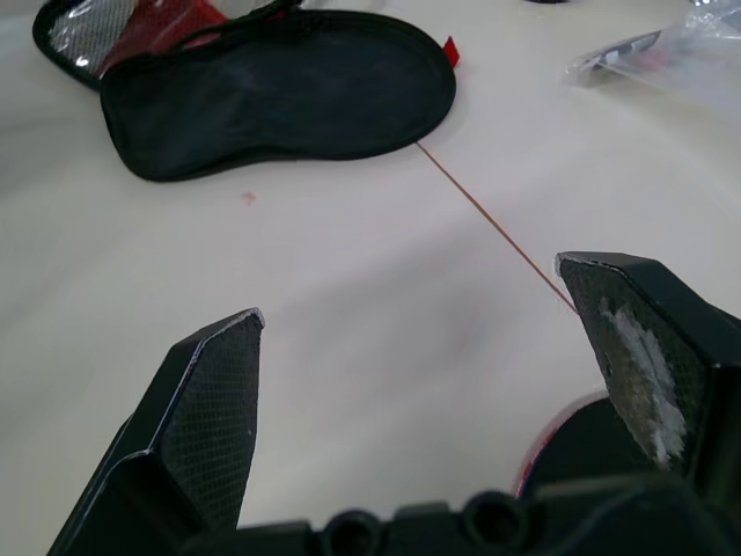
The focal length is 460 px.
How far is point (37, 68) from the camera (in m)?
0.334
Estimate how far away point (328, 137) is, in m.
0.335
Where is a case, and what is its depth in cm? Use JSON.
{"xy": [277, 99], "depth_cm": 35.3}
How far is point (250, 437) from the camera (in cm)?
8.6
